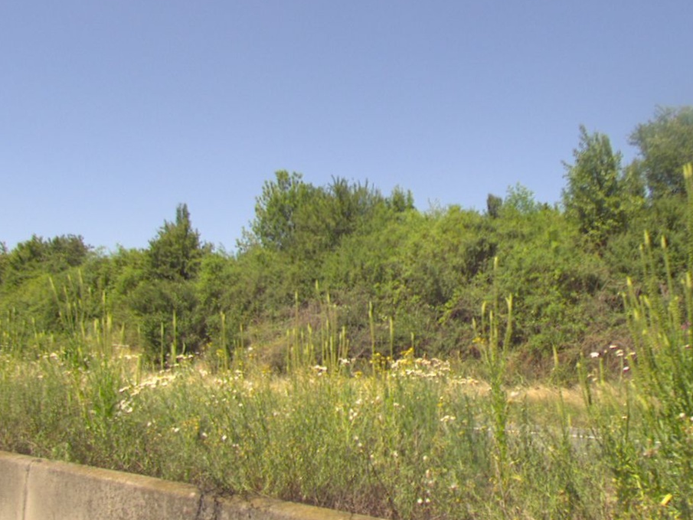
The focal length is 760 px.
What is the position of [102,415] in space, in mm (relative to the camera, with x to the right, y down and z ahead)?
(-1492, 922, 4598)

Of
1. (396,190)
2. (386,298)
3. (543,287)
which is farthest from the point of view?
(396,190)

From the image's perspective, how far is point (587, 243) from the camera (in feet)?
99.7

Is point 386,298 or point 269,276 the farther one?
point 269,276

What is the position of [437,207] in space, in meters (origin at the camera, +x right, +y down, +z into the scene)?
(5.04, -2.75, 42.69)

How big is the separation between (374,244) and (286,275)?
4.73 m

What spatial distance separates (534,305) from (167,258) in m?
25.8

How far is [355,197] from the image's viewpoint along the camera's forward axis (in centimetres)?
3962

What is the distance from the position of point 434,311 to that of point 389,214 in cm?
982

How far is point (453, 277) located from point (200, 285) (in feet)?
62.7

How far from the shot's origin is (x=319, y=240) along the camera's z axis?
3910cm

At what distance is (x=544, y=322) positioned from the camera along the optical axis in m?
26.9

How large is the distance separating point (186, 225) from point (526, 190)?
21315 mm

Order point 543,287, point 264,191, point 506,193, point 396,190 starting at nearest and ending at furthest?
1. point 543,287
2. point 506,193
3. point 396,190
4. point 264,191

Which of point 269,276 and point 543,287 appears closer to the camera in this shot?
point 543,287

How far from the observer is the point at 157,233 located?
4746 cm

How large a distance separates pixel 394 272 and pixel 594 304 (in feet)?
30.8

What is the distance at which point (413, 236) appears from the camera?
33.5 meters

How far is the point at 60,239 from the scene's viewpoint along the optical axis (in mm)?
59867

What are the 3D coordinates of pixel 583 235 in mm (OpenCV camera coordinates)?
(9335, -914, 30389)

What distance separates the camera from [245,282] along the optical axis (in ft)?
133

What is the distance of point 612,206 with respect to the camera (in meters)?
30.0
